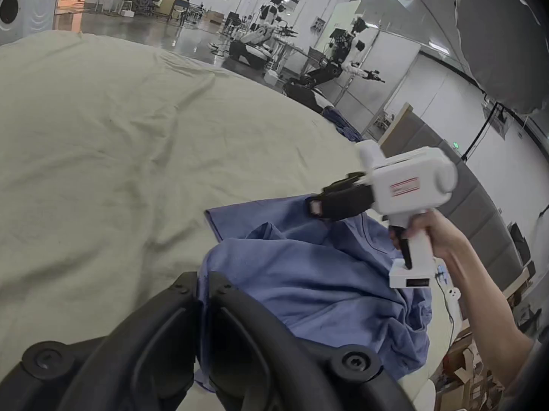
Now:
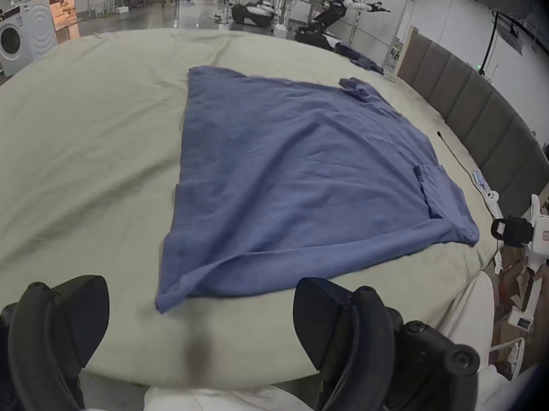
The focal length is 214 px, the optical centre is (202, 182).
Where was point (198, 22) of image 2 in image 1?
[196, 47]
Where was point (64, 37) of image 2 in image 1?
[65, 23]
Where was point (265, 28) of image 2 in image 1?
[257, 70]
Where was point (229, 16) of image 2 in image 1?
[226, 49]
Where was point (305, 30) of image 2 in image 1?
[295, 82]
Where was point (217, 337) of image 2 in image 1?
out of view
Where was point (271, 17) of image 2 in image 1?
[266, 61]
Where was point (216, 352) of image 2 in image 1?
out of view
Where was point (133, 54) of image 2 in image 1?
[100, 69]
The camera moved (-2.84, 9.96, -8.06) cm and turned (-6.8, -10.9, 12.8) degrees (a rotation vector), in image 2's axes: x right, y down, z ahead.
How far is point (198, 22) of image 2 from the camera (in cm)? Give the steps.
Match in image 1: (196, 47)
Lens distortion: too large to triangulate
Depth by eye ≈ 326.6 cm
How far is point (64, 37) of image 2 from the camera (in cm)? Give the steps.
Match in image 1: (65, 23)
Lens distortion: too large to triangulate
Depth by eye ≈ 315.6 cm
